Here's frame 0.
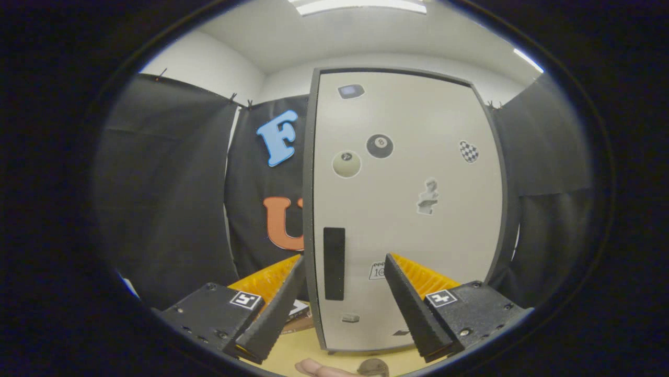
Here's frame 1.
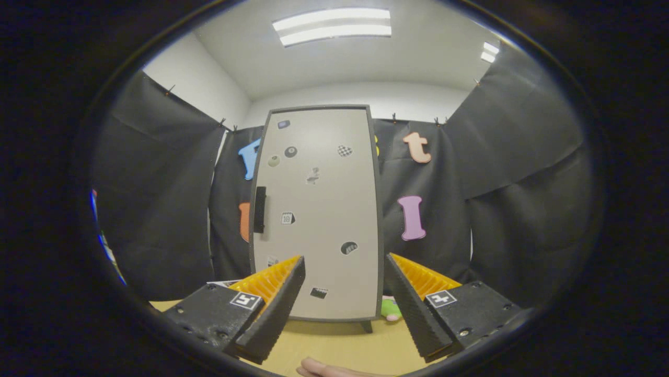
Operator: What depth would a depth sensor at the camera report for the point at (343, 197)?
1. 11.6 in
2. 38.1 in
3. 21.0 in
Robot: 1
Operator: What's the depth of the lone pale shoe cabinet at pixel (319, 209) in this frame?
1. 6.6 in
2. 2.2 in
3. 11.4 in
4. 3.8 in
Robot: 3
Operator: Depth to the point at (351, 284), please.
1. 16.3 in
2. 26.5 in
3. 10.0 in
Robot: 3
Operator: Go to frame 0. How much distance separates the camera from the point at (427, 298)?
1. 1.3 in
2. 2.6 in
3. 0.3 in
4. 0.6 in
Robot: 2
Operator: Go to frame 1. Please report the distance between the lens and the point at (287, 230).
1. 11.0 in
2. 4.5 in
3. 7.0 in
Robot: 1
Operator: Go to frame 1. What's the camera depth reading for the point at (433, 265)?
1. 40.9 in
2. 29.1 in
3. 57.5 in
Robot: 2
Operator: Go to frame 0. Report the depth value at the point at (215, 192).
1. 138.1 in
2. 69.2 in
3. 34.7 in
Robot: 3
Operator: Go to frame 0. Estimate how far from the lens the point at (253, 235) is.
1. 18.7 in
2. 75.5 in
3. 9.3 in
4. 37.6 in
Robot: 4
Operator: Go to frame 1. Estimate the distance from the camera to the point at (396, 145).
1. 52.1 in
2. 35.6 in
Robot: 2
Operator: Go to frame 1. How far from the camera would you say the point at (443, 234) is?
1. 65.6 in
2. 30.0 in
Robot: 2
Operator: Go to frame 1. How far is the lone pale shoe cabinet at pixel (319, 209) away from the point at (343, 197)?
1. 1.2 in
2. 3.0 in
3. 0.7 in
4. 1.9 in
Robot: 4
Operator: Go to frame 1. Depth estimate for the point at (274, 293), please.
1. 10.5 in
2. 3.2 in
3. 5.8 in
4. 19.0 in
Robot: 2
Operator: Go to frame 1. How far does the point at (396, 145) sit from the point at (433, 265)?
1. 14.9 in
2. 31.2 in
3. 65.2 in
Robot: 2
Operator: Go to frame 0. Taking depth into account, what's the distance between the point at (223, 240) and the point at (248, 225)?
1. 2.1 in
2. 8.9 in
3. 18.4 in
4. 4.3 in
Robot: 2
